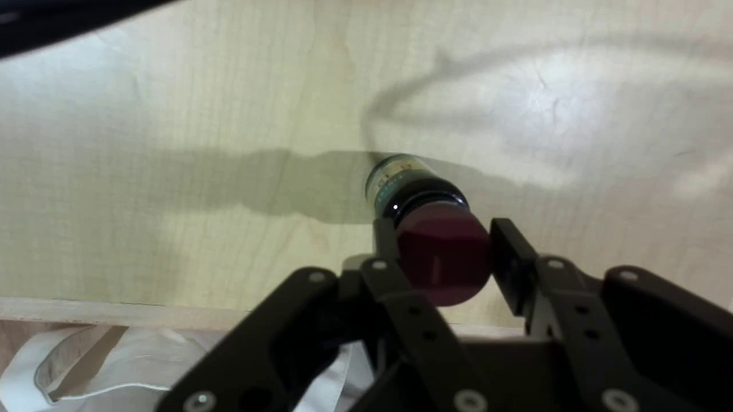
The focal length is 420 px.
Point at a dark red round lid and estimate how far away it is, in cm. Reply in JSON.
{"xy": [441, 232], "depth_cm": 16.7}
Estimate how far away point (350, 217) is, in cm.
27.3
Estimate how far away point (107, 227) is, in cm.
25.5
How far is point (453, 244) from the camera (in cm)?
16.7
